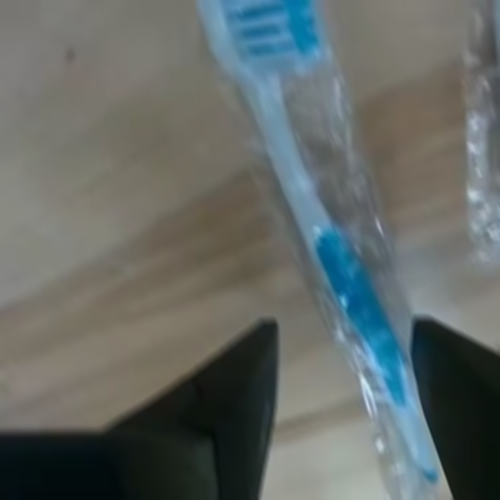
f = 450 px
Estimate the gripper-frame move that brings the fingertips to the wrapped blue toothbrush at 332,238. left 0.5 cm, then up 2.5 cm, then back 0.4 cm
